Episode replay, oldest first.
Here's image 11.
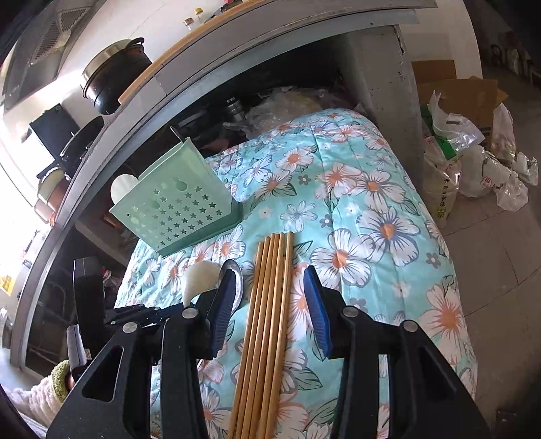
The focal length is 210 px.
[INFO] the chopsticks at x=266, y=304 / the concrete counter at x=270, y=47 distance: 16 in.
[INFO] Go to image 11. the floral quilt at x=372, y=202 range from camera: 8 in.
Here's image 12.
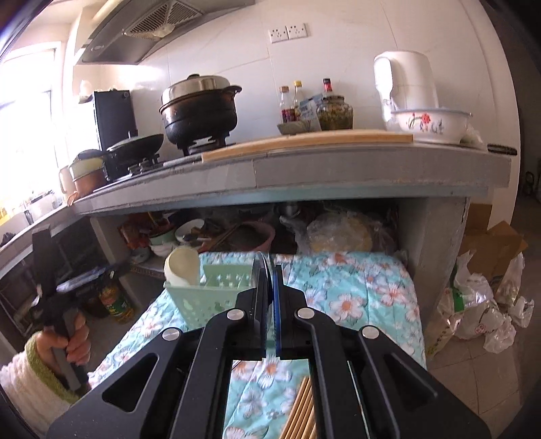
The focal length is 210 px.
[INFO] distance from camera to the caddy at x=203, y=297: 12 in.
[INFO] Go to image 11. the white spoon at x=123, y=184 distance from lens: 12 in.
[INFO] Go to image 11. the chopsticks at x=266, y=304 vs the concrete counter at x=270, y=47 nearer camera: The chopsticks.
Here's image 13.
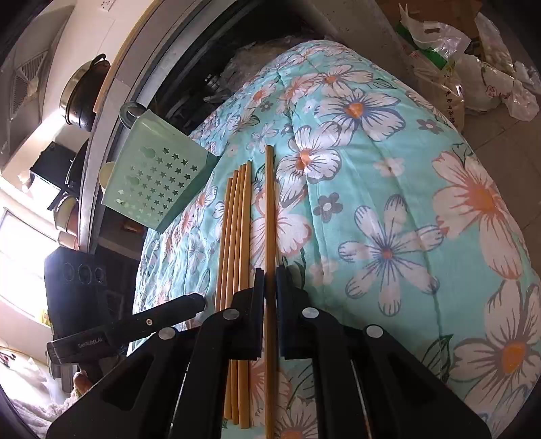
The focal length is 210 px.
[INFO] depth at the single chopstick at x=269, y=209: 6 in.
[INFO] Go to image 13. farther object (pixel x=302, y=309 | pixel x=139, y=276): Pixel x=139, y=276.
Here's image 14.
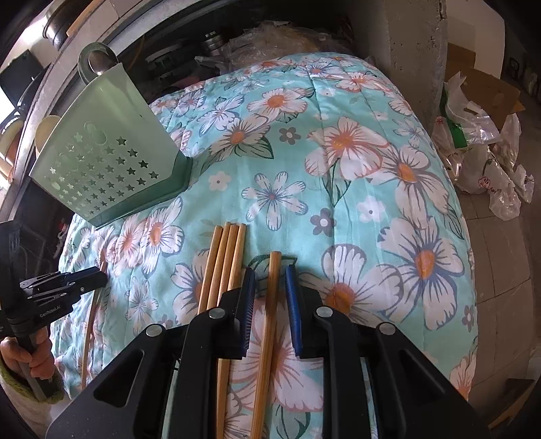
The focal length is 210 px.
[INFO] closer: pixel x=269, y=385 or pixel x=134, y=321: Pixel x=269, y=385.
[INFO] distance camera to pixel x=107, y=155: 6 in.
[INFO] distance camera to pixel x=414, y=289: 3 in.
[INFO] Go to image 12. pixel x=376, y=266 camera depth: 17 in.
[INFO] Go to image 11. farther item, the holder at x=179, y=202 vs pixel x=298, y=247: The holder at x=179, y=202.
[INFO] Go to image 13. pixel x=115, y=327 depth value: 4 in.
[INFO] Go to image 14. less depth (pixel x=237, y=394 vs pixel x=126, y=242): Pixel x=237, y=394.
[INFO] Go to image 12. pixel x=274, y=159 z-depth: 15 in.
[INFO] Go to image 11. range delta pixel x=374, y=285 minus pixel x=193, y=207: -6 in.
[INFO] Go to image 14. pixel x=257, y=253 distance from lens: 5 in.
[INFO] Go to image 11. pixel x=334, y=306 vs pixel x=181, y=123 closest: Pixel x=334, y=306.
